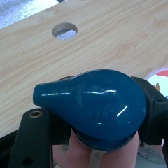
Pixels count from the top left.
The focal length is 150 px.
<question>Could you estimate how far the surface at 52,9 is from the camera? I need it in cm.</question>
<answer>Maybe 33.8 cm.</answer>
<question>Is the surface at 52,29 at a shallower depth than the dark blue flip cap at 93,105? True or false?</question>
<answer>false</answer>
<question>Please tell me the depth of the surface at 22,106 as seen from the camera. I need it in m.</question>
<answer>Close to 0.224 m.</answer>
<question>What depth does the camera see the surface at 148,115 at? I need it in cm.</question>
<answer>About 7.6 cm.</answer>
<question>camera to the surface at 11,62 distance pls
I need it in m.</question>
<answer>0.266 m.</answer>
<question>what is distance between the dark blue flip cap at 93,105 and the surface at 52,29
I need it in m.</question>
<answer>Straight line: 0.273 m.</answer>
